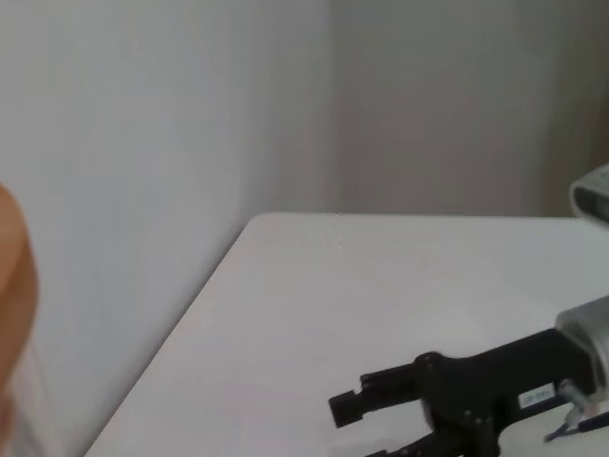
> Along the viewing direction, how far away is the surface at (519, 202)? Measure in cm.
129.3 centimeters
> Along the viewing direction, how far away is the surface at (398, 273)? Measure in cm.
69.6 centimeters
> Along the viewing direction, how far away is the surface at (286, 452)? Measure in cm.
49.7 centimeters
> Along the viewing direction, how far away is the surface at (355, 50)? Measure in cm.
119.1 centimeters
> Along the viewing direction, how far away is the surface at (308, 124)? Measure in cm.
108.0 centimeters
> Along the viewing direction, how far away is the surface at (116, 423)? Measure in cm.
53.8 centimeters
